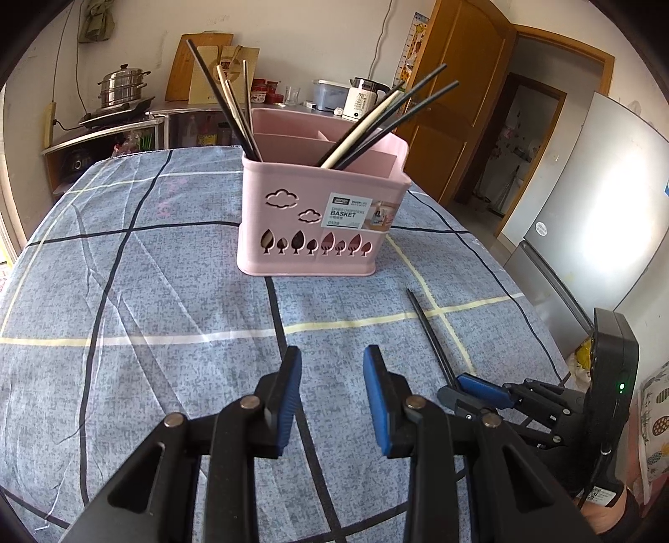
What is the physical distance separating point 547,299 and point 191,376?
3.595ft

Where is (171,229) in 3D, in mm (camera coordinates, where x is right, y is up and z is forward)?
(-184, 66, 250)

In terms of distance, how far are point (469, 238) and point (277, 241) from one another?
360 mm

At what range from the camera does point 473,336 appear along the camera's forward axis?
0.247 metres

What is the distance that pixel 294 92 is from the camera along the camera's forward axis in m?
1.172

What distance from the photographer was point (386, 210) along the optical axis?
0.731 feet

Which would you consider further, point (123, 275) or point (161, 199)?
point (161, 199)

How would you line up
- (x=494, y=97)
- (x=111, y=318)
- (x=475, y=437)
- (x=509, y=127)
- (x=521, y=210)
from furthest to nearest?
1. (x=509, y=127)
2. (x=521, y=210)
3. (x=494, y=97)
4. (x=111, y=318)
5. (x=475, y=437)

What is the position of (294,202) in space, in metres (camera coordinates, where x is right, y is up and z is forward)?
(-0.029, 0.068, 0.198)

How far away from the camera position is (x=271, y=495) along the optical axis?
0.113 metres

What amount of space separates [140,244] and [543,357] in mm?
515

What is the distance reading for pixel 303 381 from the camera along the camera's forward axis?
0.174m

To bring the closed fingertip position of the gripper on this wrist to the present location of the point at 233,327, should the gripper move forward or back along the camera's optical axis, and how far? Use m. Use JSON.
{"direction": "forward", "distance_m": 0.060}

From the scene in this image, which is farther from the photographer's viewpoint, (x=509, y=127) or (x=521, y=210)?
(x=509, y=127)

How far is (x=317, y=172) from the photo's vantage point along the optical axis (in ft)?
0.592

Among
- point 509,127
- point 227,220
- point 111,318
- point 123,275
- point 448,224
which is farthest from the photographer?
point 509,127

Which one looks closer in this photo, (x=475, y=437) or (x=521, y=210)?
(x=475, y=437)

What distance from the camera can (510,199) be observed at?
3038 millimetres

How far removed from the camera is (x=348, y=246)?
24.9 centimetres

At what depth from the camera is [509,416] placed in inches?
7.10

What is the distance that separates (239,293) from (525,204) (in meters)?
3.011

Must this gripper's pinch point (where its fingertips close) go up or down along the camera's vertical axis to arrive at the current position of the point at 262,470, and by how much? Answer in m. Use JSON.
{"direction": "down", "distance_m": 0.077}

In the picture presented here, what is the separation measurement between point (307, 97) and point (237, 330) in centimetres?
159.2

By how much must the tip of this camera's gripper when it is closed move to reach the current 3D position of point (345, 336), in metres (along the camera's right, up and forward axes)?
(0.013, -0.007, 0.081)

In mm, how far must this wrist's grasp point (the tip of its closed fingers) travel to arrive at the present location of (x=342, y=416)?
64

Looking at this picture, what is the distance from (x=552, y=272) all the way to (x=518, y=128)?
3241 millimetres

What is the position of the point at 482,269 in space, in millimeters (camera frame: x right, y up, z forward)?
(237, 28, 351)
